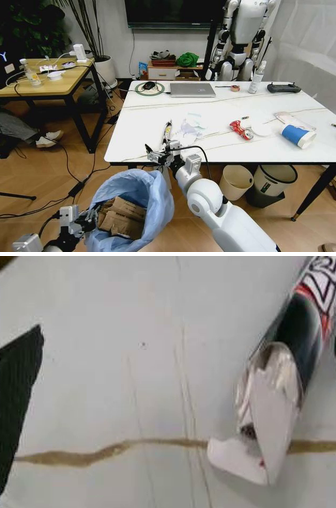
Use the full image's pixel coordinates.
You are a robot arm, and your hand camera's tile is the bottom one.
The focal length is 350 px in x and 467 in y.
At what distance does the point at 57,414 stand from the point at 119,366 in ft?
0.127

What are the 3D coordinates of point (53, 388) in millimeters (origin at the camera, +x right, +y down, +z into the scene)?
(-64, 3, 192)

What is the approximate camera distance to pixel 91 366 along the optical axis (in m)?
0.198

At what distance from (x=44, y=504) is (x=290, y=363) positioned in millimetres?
110

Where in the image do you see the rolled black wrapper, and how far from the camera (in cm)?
(315, 306), 15.0 cm

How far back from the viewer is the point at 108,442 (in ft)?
0.537

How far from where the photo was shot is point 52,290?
260 mm

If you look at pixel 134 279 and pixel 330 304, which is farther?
pixel 134 279

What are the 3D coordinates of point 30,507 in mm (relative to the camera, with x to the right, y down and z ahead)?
(-59, 40, 151)

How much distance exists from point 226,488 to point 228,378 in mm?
48

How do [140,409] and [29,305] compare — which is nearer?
[140,409]

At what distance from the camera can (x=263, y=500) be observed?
0.136 metres

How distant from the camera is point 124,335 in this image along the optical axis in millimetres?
210

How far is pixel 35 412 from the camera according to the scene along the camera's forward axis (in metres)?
0.183

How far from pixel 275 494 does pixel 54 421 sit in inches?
4.25

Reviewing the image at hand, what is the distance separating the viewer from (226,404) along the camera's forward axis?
0.165 meters

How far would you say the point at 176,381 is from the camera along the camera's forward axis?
18.0cm

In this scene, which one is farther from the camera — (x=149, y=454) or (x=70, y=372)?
(x=70, y=372)
